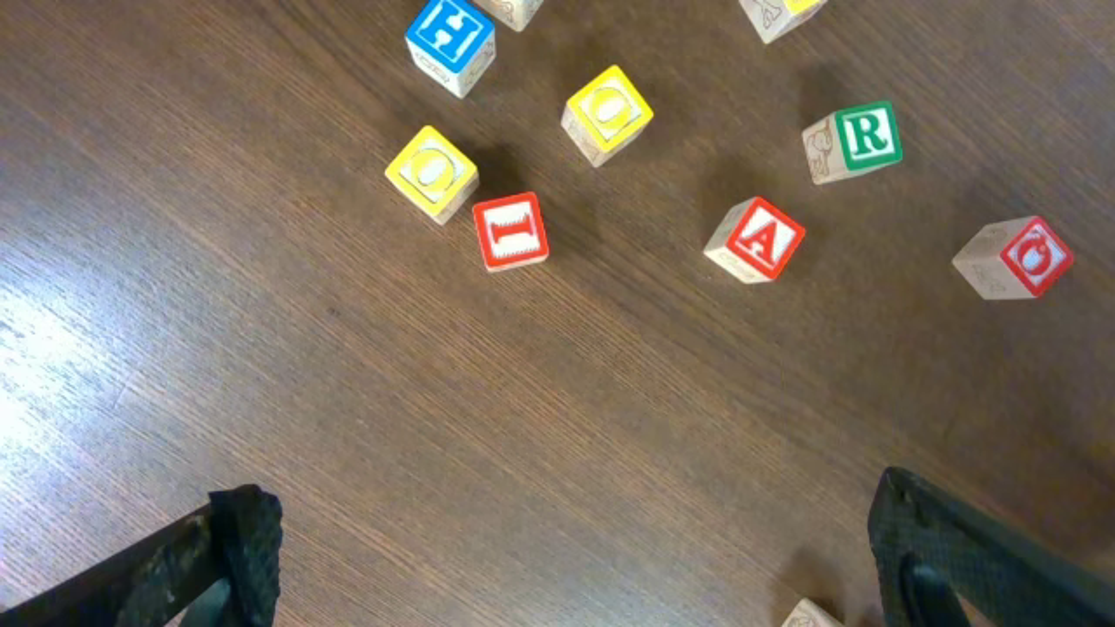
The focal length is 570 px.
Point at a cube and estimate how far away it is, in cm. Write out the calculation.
Position in the image: (1016, 258)
Edge pixels: (983, 229), (1045, 290)
Size in pixels = sqrt((1045 - 983)**2 + (290 - 229)**2) = 87 px
Real size ~ 4.2 cm
Distance = focal length * real size / size in pixels = 570 * 4.2 / 87 = 27.5 cm
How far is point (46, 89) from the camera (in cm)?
26.9
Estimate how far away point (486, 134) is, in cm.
28.7
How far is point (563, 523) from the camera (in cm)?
29.0
